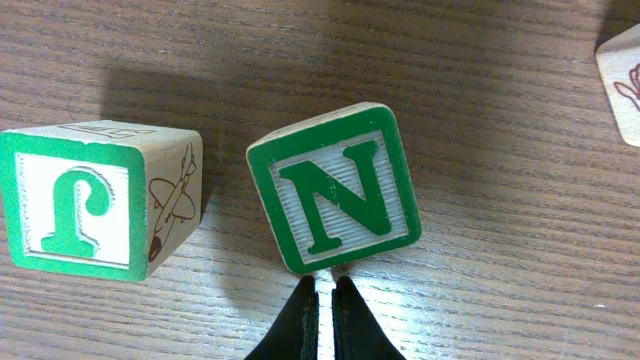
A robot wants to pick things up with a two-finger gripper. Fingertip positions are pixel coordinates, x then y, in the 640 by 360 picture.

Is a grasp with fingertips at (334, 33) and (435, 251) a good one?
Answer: Yes

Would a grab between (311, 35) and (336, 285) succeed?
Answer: Yes

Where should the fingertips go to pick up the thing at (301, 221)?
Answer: [[243, 198], [432, 141]]

